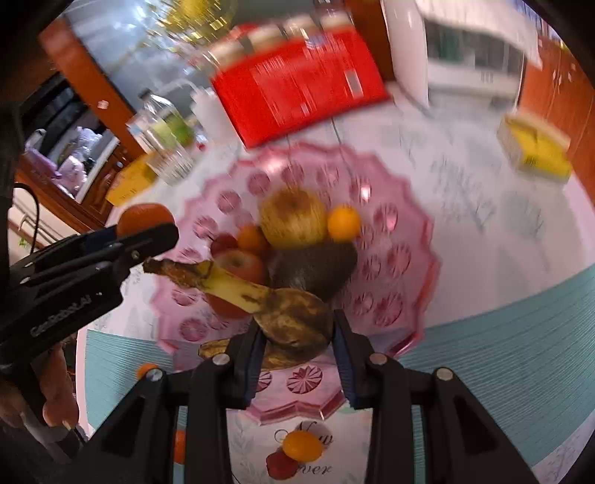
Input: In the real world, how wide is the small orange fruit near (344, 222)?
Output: Probably around 3.1 centimetres.
